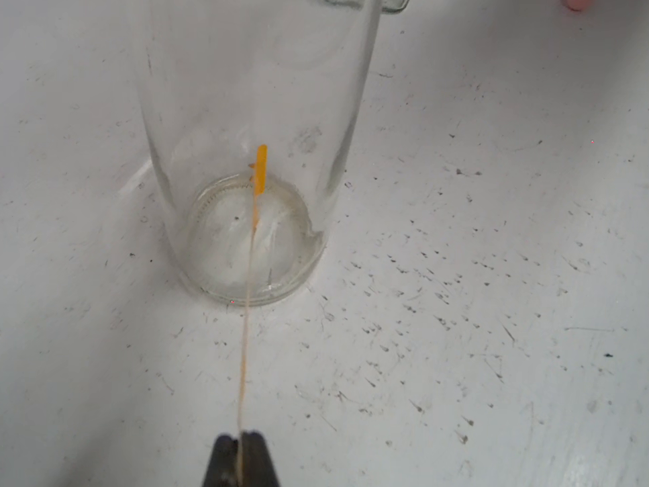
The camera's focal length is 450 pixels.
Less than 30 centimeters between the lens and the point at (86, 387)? yes
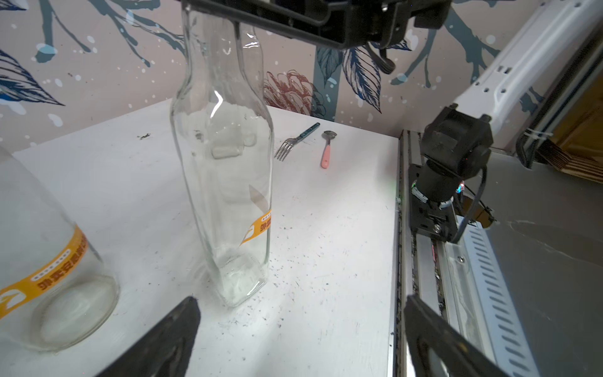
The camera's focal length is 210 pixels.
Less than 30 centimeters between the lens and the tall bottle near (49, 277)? yes
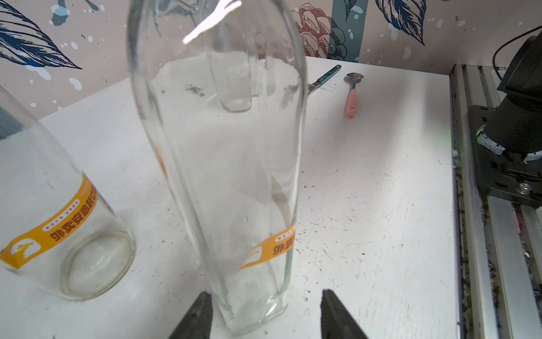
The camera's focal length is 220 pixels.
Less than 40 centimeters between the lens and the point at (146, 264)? yes
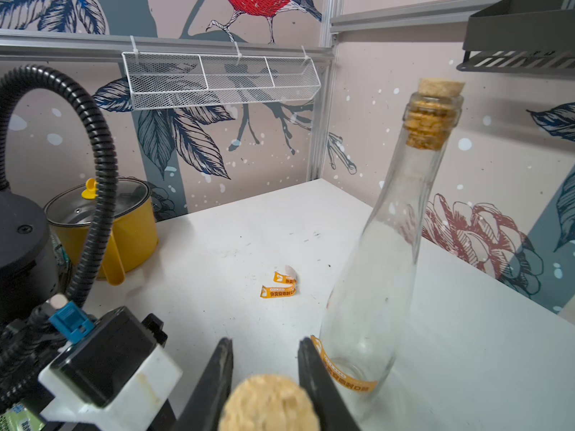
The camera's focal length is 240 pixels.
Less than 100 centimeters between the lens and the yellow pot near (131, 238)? yes
